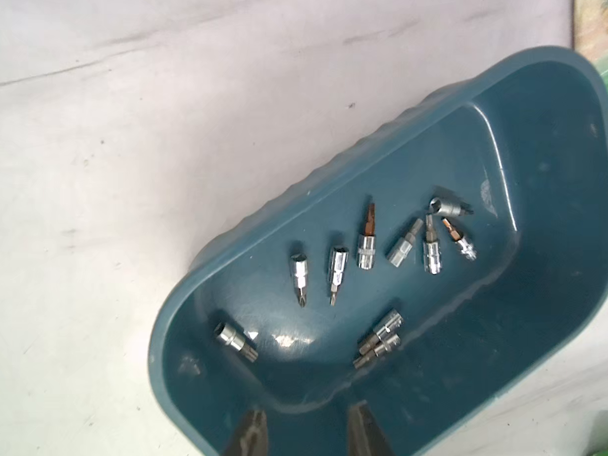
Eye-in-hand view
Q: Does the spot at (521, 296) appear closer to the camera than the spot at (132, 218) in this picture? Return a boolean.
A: False
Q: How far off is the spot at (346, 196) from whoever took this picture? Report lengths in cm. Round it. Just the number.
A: 20
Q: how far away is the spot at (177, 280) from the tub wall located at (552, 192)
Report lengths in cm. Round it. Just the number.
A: 23
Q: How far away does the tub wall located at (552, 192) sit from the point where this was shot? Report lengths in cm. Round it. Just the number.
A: 21
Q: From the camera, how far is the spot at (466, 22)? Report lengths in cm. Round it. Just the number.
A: 19
